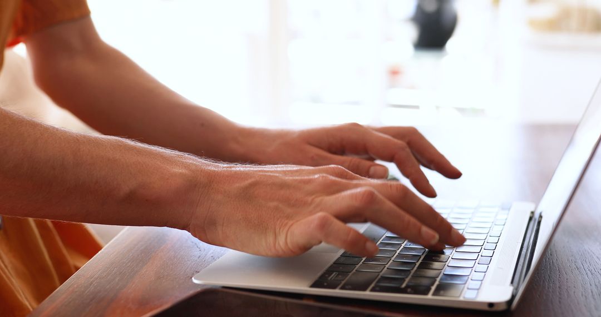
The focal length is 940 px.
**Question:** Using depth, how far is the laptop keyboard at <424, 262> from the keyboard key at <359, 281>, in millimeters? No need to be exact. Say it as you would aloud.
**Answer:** Fifty-four millimetres

